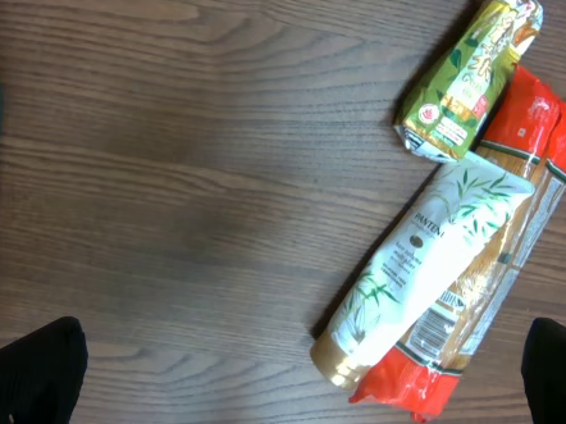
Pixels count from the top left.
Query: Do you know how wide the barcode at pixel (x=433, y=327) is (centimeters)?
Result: about 2.6 centimeters
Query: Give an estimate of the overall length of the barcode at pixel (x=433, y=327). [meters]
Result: about 0.039 meters
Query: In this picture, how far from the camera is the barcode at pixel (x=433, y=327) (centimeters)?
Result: about 32.7 centimeters
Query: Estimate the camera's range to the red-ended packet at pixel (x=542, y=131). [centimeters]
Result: about 30.7 centimeters
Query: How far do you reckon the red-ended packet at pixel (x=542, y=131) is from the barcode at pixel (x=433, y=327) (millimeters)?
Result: about 171 millimeters
